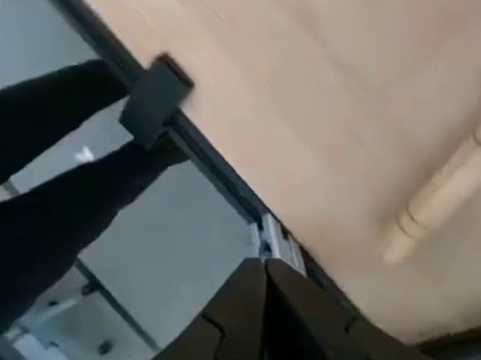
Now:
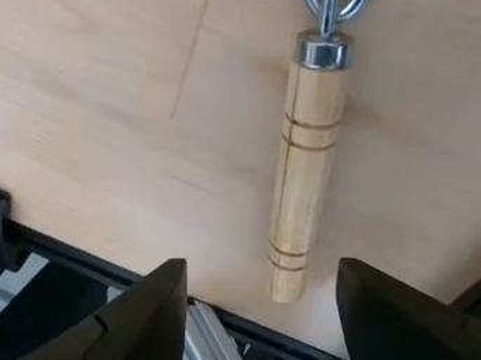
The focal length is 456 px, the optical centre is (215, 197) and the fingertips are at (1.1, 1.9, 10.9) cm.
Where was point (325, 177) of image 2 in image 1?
out of view
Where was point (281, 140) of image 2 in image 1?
[469, 138]
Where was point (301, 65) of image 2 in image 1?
out of view
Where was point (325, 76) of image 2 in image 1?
out of view
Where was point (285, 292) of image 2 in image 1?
[399, 253]
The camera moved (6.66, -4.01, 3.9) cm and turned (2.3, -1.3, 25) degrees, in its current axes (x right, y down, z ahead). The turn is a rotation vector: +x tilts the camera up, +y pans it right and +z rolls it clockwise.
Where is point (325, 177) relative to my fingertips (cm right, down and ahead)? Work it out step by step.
Match in image 1: out of view, so can't triangulate
Estimated depth ≈ 14.0 cm
Right of the camera = (x - centre x) · depth / focal length = (325 - 215) · 14.0 / 456 = 3.4 cm
Down from the camera = (y - centre y) · depth / focal length = (177 - 197) · 14.0 / 456 = -0.6 cm
Offset = (right, down, depth) - fingertips = (3.4, -0.6, 14.0) - (1.1, 1.9, 10.9) = (2.3, -2.5, 3.1) cm
Between the fingers? no
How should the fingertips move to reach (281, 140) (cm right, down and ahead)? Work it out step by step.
Match in image 1: (469, 138)
Lens distortion: small
With the camera's turn undone = (469, 138) rotated by (-2.3, 1.3, -25) degrees = (435, 51)
Shift in x = 435 - 281 = 154 px
Pixels from centre = 435 - 215 = 220 px
Depth = (focal length · move right - pixels from centre · move ahead) / shift = (456 · 6.66 - 220 · 3.9) / 154 = (3036.96 - 858) / 154 = 2178.96 / 154 = 14.1 cm
Right of the camera = (x - centre x) · depth / focal length = (281 - 215) · 14.1 / 456 = 2.0 cm
Down from the camera = (y - centre y) · depth / focal length = (140 - 197) · 14.1 / 456 = -1.8 cm
Offset = (right, down, depth) - fingertips = (2.0, -1.8, 14.1) - (1.1, 1.9, 10.9) = (0.9, -3.7, 3.2) cm
Between the fingers? no
